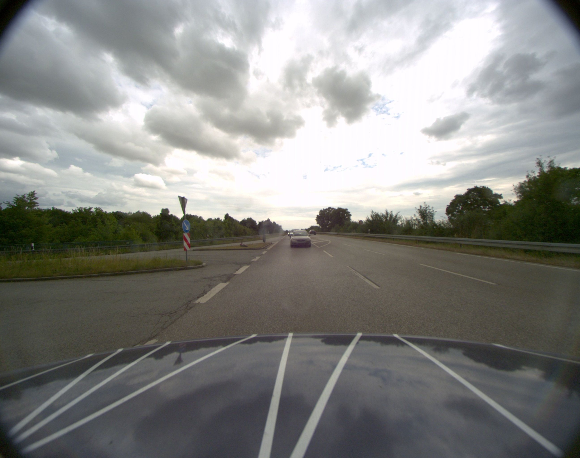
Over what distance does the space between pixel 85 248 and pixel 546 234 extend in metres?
33.3

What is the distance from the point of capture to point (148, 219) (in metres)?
73.5

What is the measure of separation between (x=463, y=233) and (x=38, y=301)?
67.7ft

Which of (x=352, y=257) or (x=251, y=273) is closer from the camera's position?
(x=251, y=273)

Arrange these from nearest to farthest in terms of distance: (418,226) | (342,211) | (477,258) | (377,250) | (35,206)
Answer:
1. (477,258)
2. (377,250)
3. (418,226)
4. (35,206)
5. (342,211)

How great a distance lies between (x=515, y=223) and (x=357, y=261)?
891cm

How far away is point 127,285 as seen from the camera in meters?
6.50

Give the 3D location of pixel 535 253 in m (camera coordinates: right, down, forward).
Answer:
(9.66, 0.86, 8.05)

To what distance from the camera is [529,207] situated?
33.1ft

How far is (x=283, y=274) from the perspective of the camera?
762cm

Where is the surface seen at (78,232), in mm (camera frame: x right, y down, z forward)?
(-30839, 209, 29549)

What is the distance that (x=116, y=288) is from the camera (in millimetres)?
6222

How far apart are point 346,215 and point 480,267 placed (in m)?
58.8

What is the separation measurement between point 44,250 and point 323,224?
65661 millimetres

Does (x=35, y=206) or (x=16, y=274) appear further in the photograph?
(x=35, y=206)

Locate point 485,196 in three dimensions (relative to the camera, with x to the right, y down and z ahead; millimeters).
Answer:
(33675, -5936, 35315)

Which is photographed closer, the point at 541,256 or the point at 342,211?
the point at 541,256

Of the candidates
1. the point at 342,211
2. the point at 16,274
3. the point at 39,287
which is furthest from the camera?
the point at 342,211

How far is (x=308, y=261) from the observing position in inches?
408

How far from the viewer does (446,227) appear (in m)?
15.5

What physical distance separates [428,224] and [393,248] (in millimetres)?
5436

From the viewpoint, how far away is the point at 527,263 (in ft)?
25.8

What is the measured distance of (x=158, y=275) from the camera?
25.5 ft
